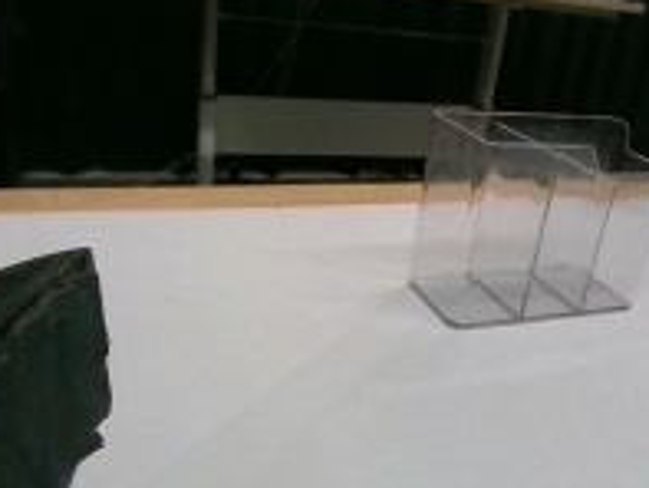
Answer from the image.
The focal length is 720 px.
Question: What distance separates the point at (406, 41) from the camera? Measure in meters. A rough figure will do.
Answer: Maybe 2.22 meters.

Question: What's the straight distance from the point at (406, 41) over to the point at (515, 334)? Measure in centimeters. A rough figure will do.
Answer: About 197 centimeters, straight-line.

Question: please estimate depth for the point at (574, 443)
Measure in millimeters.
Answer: 293 millimeters, roughly.

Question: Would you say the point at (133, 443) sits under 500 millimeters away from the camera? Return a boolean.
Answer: true

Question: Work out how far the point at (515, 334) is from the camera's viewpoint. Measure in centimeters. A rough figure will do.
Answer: The depth is 37 centimeters.

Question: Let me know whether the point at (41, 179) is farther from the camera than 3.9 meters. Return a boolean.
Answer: false

